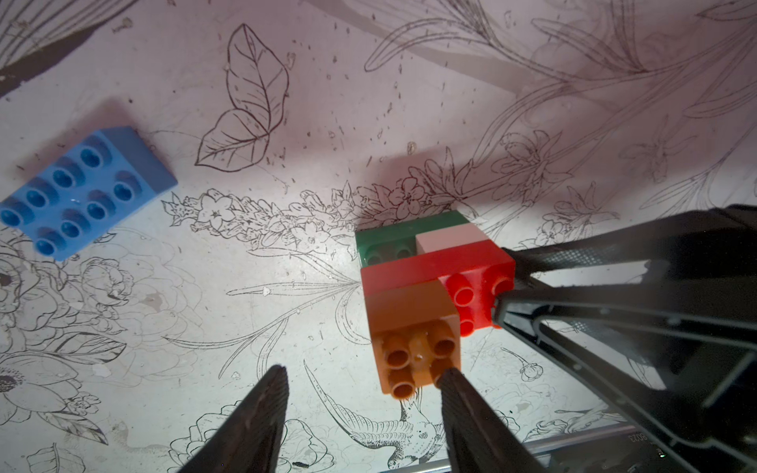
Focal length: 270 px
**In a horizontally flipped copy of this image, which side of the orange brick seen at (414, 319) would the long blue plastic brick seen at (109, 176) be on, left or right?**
right

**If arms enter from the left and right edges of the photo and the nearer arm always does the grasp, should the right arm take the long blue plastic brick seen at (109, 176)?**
no

